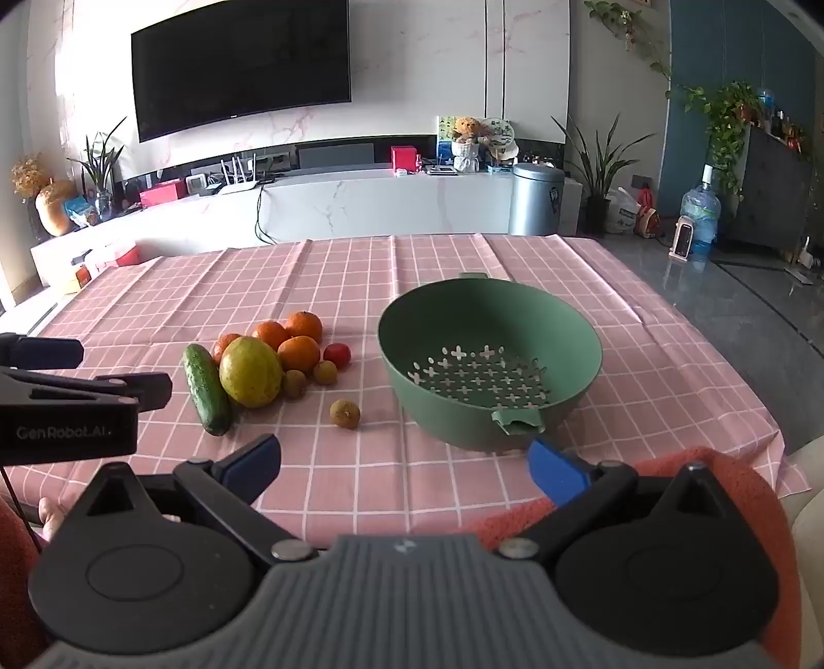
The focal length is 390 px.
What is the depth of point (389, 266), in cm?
63.0
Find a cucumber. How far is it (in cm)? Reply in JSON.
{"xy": [212, 405], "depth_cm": 33.0}
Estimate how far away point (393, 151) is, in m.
1.847
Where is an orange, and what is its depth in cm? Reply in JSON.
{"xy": [298, 351], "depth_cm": 38.3}
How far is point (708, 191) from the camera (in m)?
1.734
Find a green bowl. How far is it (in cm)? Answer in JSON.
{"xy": [487, 361], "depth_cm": 42.0}
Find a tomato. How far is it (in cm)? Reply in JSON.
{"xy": [339, 354], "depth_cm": 40.8}
